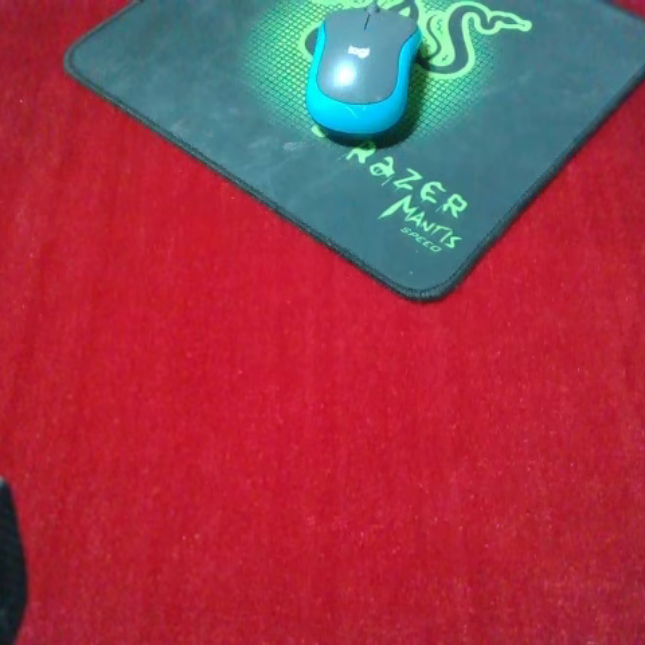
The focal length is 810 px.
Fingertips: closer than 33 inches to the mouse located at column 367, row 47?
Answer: yes
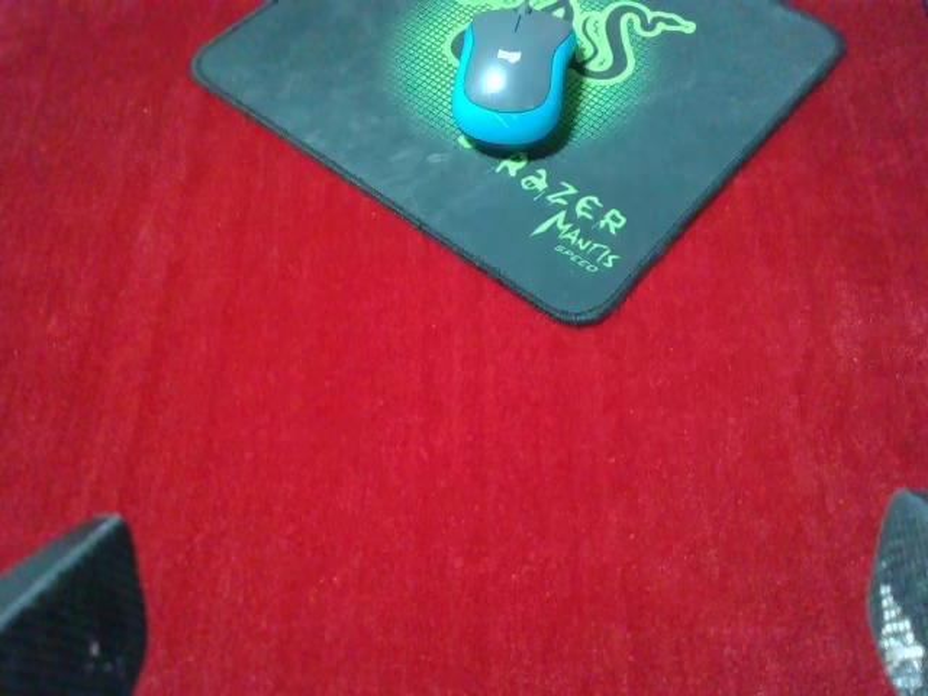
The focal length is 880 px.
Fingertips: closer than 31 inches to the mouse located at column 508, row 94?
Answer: yes
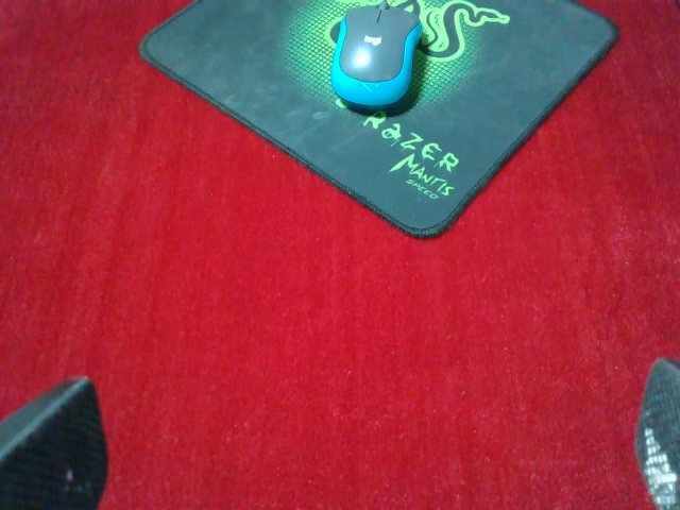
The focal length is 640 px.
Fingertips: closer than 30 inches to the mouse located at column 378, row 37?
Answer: yes
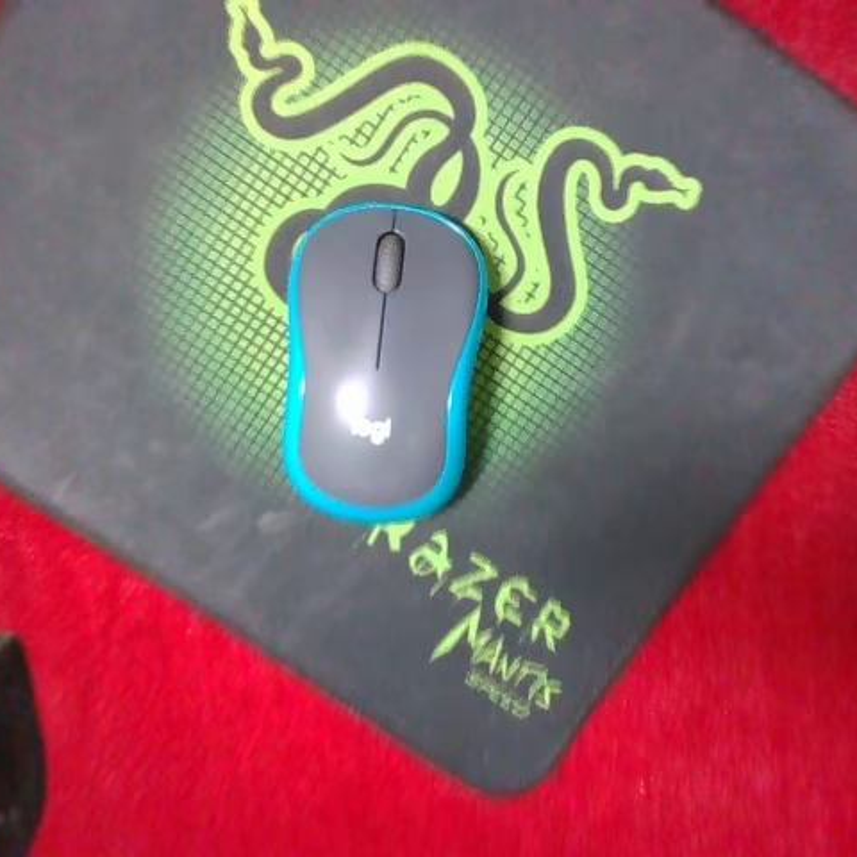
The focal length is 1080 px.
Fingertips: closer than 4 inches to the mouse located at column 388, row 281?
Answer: no
